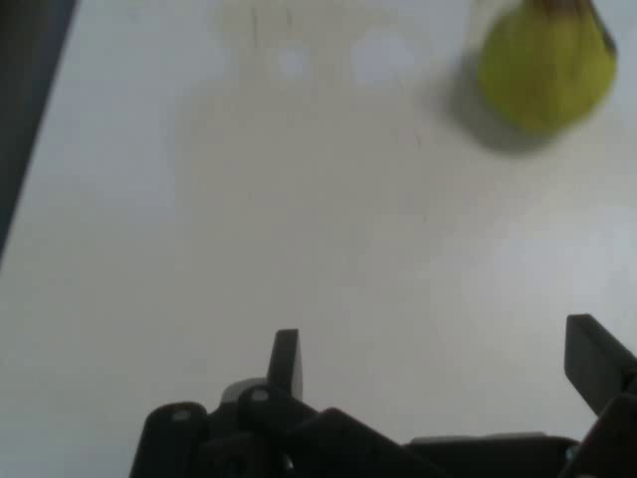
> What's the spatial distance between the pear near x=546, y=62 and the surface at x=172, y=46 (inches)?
Roughly 9 in.
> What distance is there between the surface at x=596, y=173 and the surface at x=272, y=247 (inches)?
8 in
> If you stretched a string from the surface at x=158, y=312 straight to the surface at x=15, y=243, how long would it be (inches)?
~4 in
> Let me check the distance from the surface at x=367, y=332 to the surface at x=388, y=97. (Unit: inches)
Approximately 6 in.
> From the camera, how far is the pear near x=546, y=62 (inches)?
Estimated at 13 in.
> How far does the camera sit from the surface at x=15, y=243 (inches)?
Approximately 15 in.
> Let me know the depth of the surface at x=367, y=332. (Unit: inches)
Depth: 14 in.
